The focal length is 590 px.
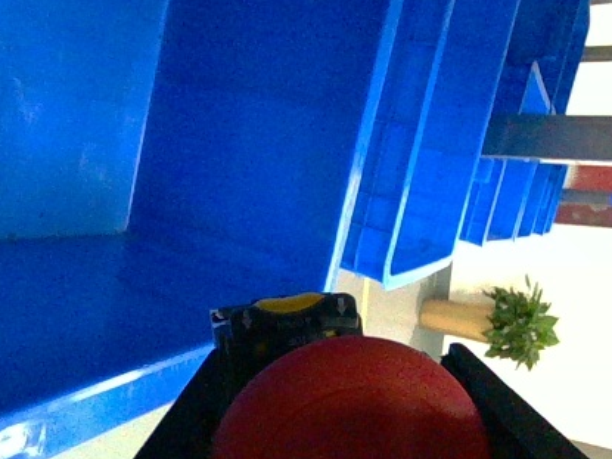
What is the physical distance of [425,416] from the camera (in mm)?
74

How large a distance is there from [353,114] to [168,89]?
0.144 meters

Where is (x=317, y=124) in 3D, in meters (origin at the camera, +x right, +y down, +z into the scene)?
(0.007, -0.068, 0.387)

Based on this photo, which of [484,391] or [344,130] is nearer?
[484,391]

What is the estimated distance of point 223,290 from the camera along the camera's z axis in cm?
35.9

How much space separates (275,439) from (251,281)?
1.045 ft

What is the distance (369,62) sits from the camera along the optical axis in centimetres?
37.2

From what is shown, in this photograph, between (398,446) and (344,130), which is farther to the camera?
(344,130)

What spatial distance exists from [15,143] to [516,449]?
34.3 cm

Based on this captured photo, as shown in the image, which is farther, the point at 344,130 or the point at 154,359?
the point at 344,130

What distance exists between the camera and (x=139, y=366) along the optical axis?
23.3 cm

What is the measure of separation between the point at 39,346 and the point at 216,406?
0.575ft

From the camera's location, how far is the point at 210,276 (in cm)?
37.7

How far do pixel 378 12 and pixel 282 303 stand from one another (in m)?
0.308

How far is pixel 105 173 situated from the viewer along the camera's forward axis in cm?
41.1

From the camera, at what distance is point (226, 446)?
7.4cm

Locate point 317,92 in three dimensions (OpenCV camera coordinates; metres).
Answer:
(0.007, -0.089, 0.387)

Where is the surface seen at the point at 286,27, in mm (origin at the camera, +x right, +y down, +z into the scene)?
(-13, -135, 394)

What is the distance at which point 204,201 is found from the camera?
0.421m

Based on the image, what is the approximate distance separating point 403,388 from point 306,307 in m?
0.031

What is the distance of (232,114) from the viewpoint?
1.350ft

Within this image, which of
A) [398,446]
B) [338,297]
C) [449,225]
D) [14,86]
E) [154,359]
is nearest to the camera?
[398,446]

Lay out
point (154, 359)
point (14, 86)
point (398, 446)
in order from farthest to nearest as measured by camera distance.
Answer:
point (14, 86) → point (154, 359) → point (398, 446)
